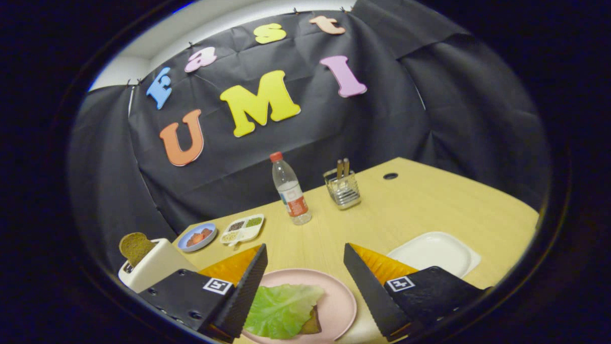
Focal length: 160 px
1. Estimate how far the spot at pixel x=338, y=119 lies from the spot at pixel x=329, y=91 in the physical scene. Measure in mm.
183
2. Give me the range from the camera to the spot at pixel x=197, y=202. Measure in mm.
758
3. If I'm looking through this camera, how far away is the spot at pixel x=359, y=113? Measure in mm.
772
4. What's the length of the vector from the spot at pixel x=359, y=113 to the spot at pixel x=226, y=172? Measure in mm.
778
5. What distance separates the spot at pixel x=226, y=172 from the camera? Measure in mm.
767
6. How far into the scene is the spot at pixel x=329, y=91, counting from the camera? Measure in mm.
736
